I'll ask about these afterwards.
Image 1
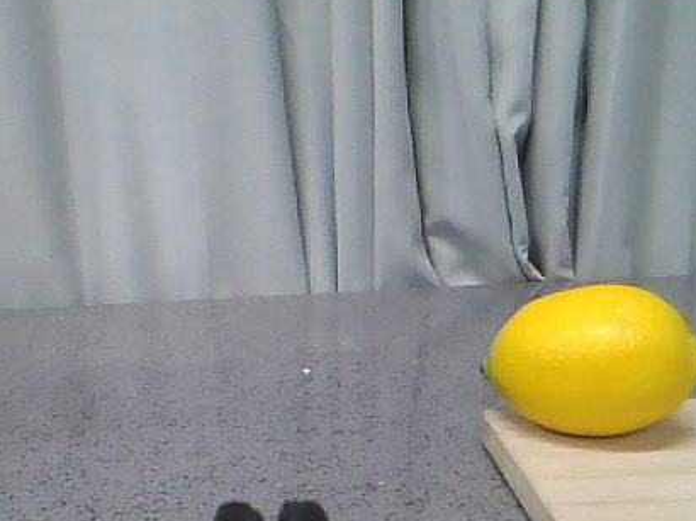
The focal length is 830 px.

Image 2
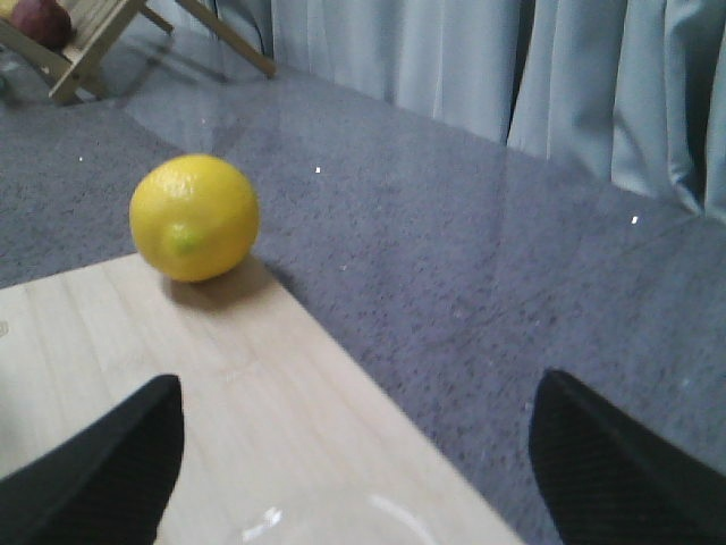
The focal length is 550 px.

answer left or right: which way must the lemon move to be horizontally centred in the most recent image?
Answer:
Right
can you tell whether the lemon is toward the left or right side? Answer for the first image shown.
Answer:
Right
